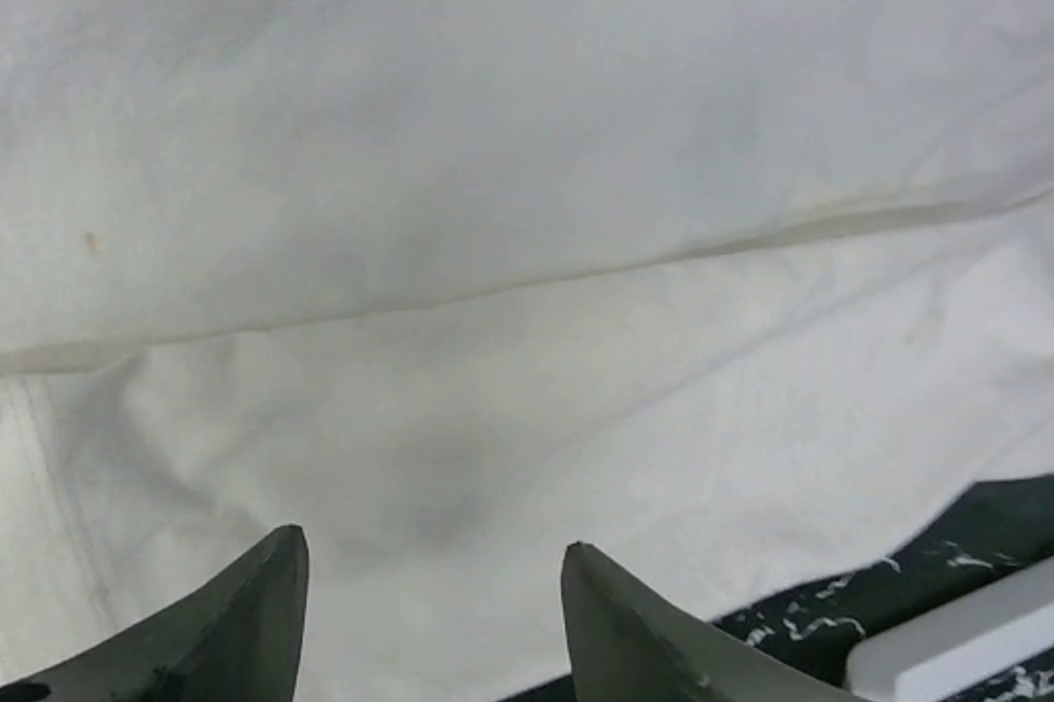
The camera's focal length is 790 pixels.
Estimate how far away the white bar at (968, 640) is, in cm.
30.8
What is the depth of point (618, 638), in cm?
10.5
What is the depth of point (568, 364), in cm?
20.1
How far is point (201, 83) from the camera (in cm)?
14.8
